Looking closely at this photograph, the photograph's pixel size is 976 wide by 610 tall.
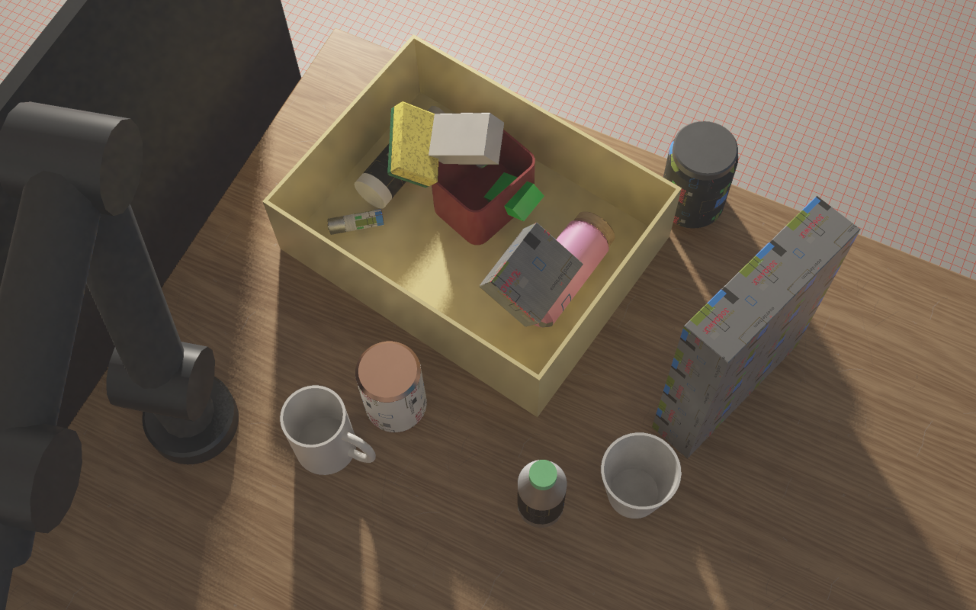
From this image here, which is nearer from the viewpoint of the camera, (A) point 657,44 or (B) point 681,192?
(B) point 681,192

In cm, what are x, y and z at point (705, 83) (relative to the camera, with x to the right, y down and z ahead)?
(45.4, -46.2, 249.1)

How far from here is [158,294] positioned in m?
1.167

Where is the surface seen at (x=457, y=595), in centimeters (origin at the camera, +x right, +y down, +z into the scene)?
(-3.4, 32.7, 134.0)

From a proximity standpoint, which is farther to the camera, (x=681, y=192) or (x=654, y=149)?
(x=654, y=149)

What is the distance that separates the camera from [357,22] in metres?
2.575

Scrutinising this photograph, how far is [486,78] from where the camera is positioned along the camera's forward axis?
149.5cm

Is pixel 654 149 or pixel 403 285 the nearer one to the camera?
pixel 403 285

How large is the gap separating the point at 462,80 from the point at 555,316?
1.103 feet

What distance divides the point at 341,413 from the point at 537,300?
0.866 feet

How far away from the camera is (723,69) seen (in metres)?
2.505

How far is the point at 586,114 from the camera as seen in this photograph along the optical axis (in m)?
2.463

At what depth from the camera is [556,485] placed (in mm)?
1286

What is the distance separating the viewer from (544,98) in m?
2.482

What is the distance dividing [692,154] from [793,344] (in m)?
0.257

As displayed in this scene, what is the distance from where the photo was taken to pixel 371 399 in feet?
4.375

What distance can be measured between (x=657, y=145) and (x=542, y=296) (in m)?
1.130

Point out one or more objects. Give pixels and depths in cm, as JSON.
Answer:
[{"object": "bin", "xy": [476, 187], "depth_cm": 156.0}]
